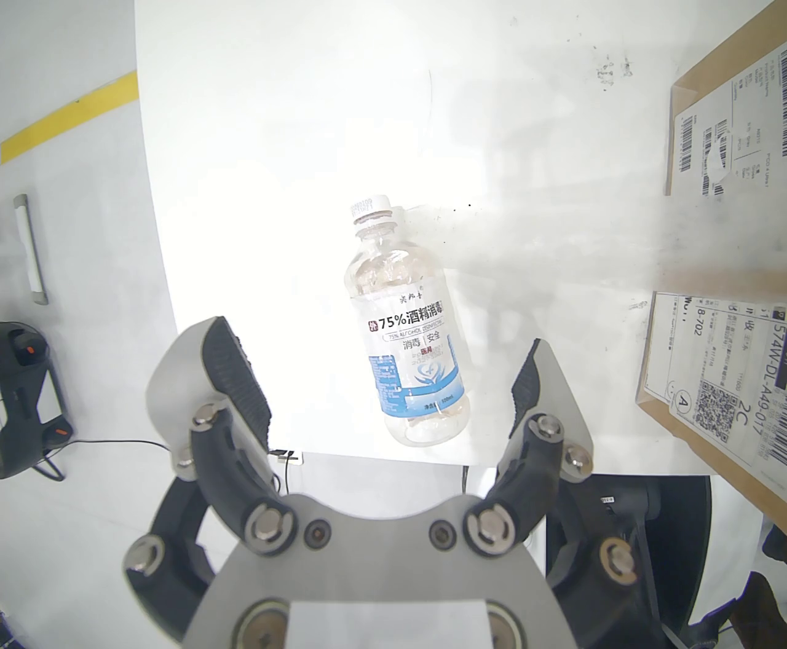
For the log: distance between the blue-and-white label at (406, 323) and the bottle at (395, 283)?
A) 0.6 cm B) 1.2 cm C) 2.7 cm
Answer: C
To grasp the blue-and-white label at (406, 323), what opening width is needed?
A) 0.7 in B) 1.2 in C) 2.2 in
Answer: C
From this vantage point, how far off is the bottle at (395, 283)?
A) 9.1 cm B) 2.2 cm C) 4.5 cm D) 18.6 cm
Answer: D
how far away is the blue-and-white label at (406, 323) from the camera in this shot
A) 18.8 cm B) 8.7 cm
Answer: A
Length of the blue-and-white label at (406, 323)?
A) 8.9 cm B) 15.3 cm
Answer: A
